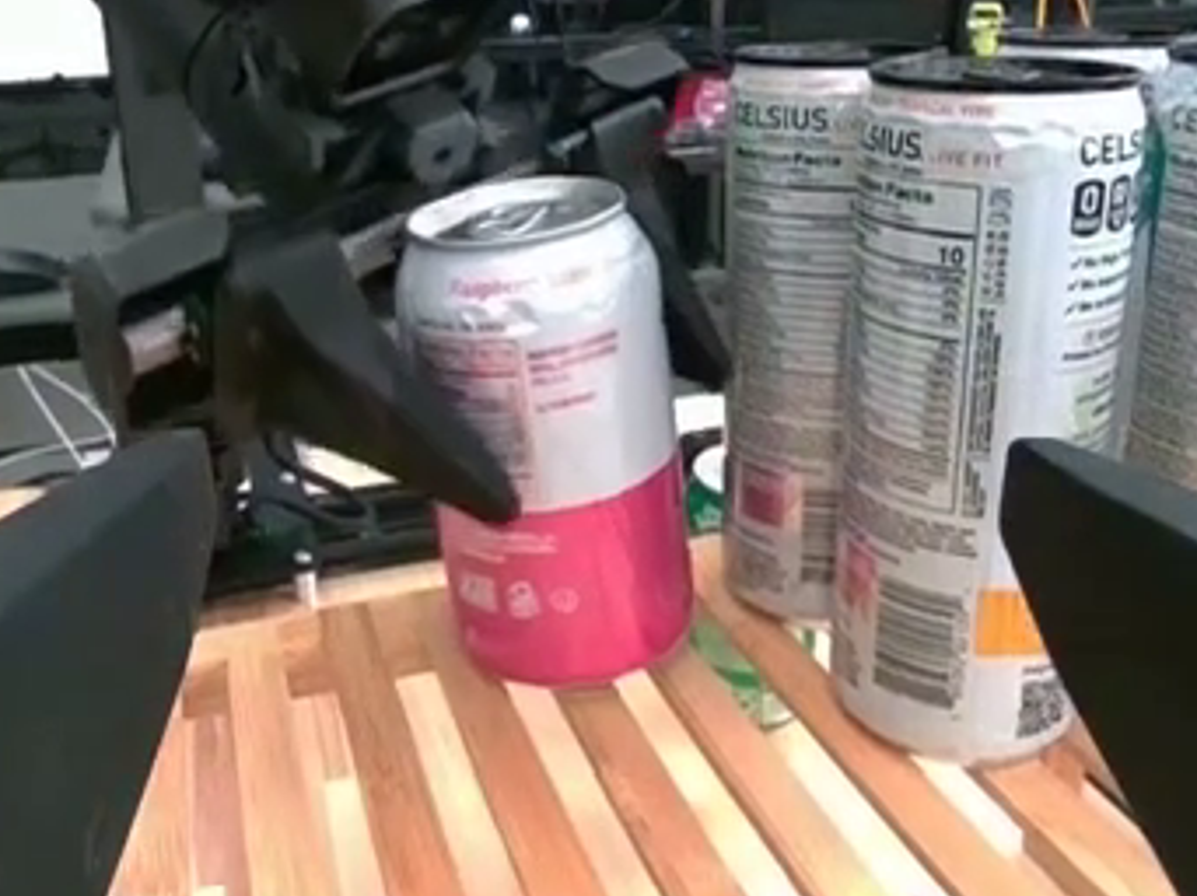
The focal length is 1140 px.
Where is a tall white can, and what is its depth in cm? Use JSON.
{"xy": [1002, 138], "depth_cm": 21.8}
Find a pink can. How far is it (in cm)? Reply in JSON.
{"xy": [526, 271], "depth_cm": 25.1}
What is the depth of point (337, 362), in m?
0.25
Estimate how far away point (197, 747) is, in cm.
28.0
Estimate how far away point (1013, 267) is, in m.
0.22
